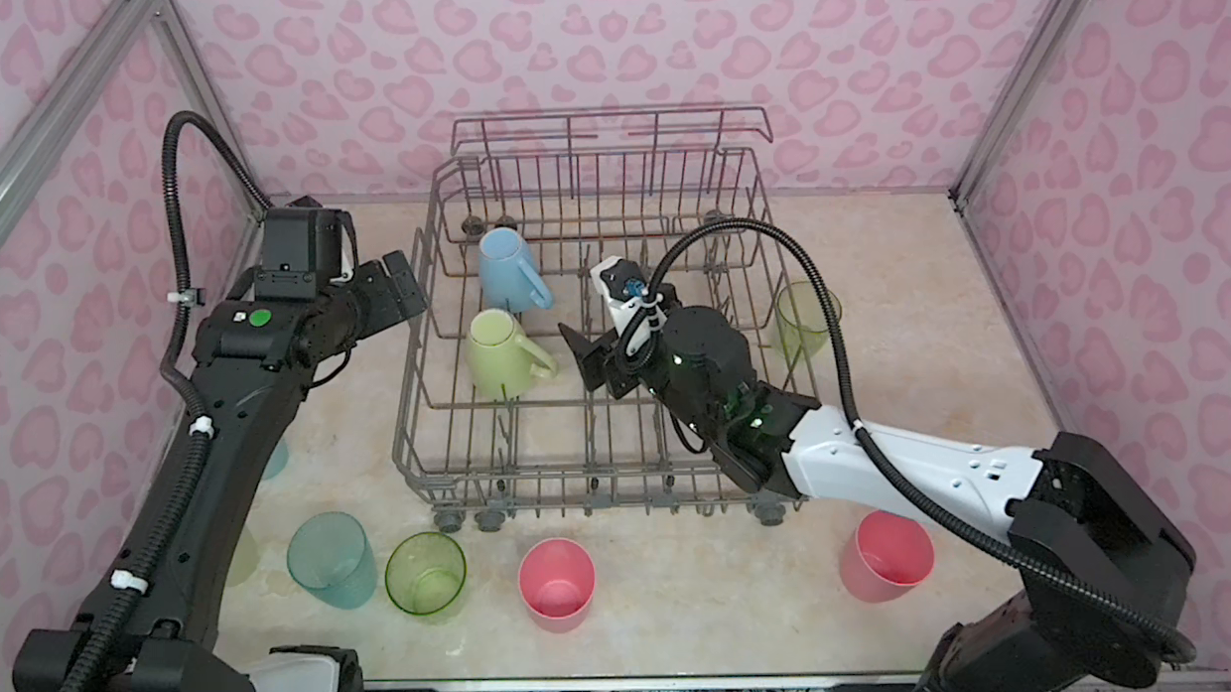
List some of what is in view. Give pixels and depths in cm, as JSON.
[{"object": "teal plastic cup front", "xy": [331, 556], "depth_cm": 75.7}, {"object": "green transparent plastic cup", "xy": [426, 572], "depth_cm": 84.6}]
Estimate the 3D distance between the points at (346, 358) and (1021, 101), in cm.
101.5
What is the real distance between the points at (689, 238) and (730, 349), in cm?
10.4
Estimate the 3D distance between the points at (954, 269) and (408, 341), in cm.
82.2
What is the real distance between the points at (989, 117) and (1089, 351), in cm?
38.1
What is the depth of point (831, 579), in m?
0.846
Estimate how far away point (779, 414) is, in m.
0.633
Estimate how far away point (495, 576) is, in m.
0.848
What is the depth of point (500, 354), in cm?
88.8
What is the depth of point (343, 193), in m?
1.262
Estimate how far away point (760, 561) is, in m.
0.859
